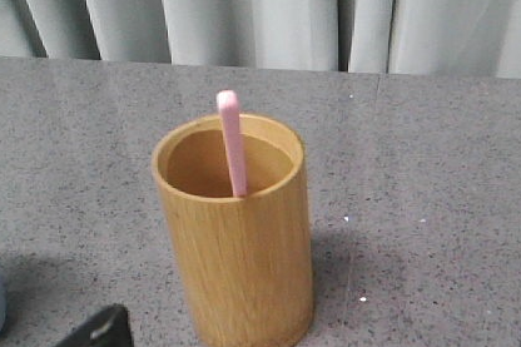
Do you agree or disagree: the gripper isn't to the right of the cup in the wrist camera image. disagree
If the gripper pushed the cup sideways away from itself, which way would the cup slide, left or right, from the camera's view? left
